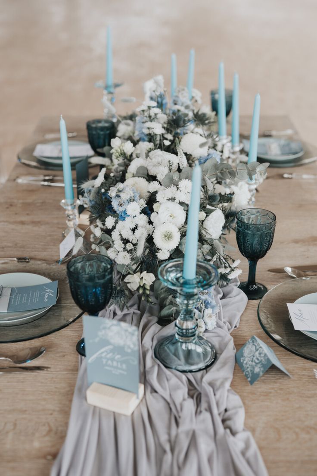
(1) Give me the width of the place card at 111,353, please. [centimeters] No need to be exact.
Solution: 8 cm
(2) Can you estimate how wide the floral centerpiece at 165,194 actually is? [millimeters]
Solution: 307 mm
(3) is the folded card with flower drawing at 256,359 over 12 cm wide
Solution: nope
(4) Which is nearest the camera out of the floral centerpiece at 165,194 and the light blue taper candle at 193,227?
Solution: the light blue taper candle
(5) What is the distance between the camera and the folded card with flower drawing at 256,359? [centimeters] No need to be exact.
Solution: 122 cm
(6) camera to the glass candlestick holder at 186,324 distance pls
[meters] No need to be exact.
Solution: 1.21 m
